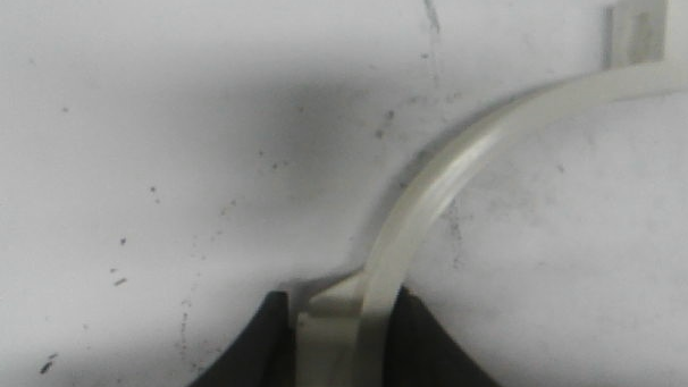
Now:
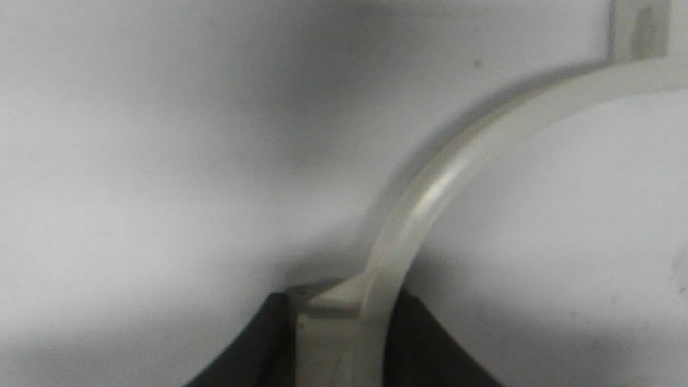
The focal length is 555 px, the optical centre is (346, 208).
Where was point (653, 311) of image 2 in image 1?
out of view
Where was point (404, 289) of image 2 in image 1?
moved
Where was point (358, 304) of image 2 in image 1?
moved
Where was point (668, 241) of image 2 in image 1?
out of view
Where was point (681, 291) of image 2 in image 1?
out of view
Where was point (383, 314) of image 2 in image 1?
moved
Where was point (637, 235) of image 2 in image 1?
out of view
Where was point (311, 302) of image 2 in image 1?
moved
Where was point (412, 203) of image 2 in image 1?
moved
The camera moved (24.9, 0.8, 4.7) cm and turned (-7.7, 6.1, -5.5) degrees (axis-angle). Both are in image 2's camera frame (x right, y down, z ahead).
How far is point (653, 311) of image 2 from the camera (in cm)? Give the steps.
Match in image 1: out of view, so can't triangulate
Estimated depth ≈ 13.5 cm
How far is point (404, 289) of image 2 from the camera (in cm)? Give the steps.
Match in image 1: it moved, so can't triangulate
Estimated depth ≈ 12.1 cm
